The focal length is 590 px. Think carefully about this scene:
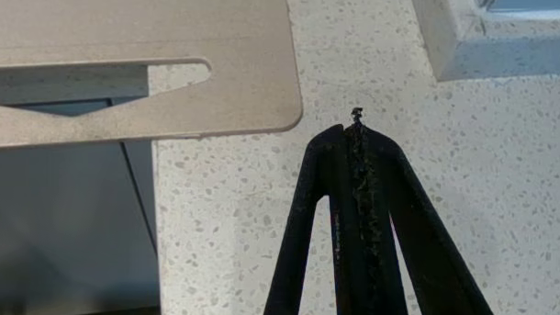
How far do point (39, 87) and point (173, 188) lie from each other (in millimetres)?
101

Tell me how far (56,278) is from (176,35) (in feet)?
1.868

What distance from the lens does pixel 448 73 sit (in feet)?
1.195

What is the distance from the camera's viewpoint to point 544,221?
0.335 metres

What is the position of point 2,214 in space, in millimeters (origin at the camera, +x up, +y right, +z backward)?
(-54, -262, -565)

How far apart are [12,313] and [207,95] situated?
825 millimetres

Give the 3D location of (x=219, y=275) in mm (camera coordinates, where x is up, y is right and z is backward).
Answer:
(-61, -31, -304)

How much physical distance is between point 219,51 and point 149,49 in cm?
4.0

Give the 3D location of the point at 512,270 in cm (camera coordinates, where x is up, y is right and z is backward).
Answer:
(-6.2, 12.7, -32.0)

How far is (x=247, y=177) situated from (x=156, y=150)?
0.171ft

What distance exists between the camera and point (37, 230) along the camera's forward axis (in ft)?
2.031

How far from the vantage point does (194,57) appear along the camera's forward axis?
0.346 m

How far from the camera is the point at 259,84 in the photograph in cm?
34.5

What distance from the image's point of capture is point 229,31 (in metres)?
0.355

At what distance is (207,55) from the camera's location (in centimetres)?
34.7

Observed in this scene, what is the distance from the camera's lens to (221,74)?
1.130 ft

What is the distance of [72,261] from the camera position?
737 mm

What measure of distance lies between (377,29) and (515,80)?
9.3cm
